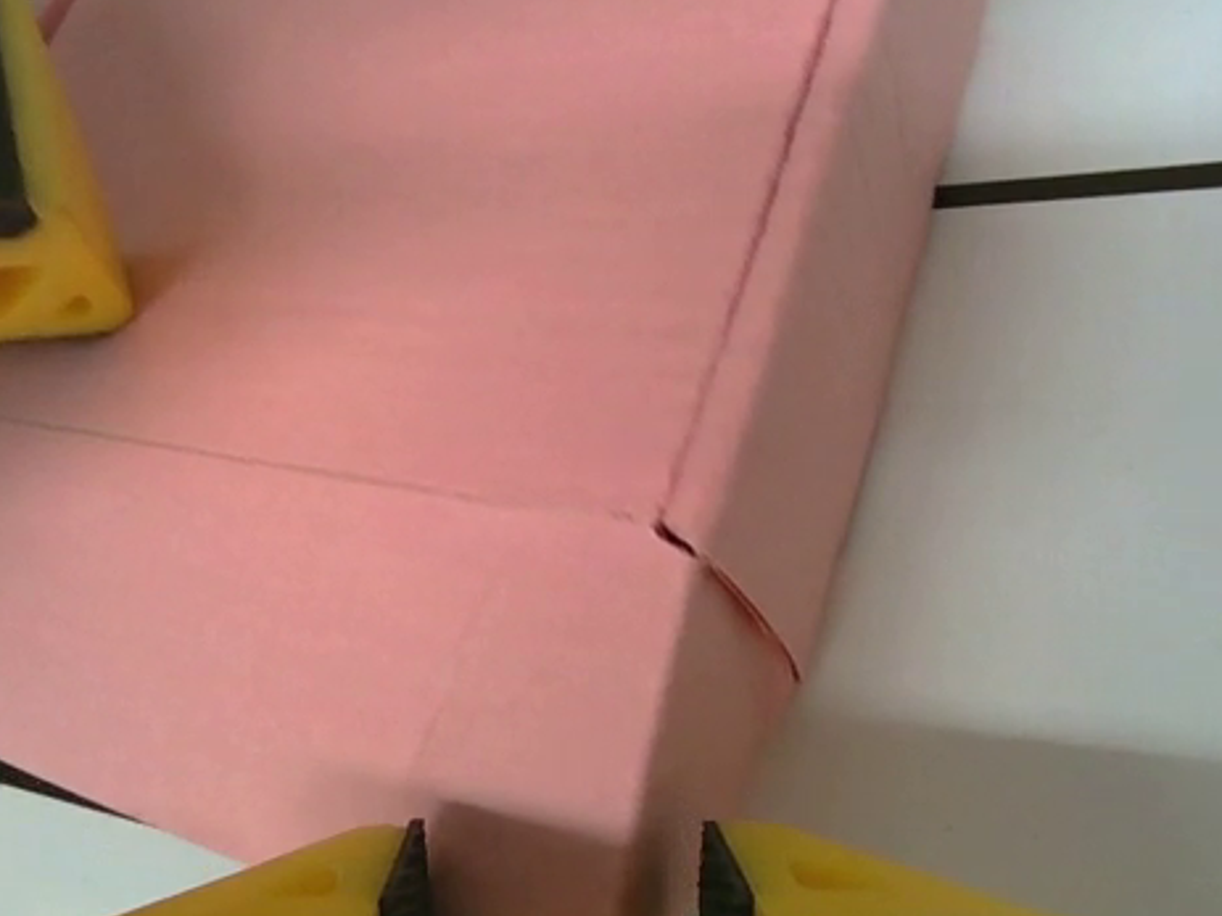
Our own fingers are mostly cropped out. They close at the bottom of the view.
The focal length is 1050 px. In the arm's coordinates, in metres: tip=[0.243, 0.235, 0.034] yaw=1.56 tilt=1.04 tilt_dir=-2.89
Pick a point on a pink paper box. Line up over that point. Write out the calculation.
Pink paper box: pixel (415, 328)
Spot straight below the gripper: (568, 881)
Error right in the image ≈ -0.011 m
Error up in the image ≈ 0.056 m
Image right, in the arm's axes = (cos(yaw), sin(yaw)) = (cos(1.56), sin(1.56)) = (0.011, 1.000)
Image up, in the arm's axes = (-sin(yaw), cos(yaw)) = (-1.000, 0.011)
Move = error right * image right + error up * image up = -0.011 * (0.011, 1.000) + 0.056 * (-1.000, 0.011) = (-0.056, -0.010) m
New position = tip + move = (0.243, 0.235) + (-0.056, -0.010) = (0.187, 0.225) m
Distance to move = sqrt((-0.056)^2 + (-0.010)^2) = 0.057 m
Lined up before moving (within 0.02 m)? 0.057 >= 0.02, so no
